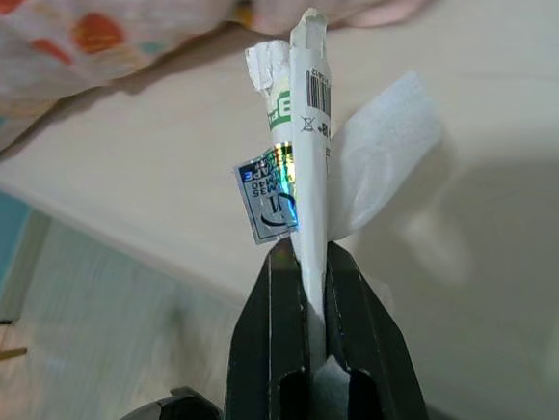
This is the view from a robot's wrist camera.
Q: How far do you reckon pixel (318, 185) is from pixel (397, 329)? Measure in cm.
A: 3.7
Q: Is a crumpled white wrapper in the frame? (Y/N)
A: Y.
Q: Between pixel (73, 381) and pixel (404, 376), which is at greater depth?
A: pixel (73, 381)
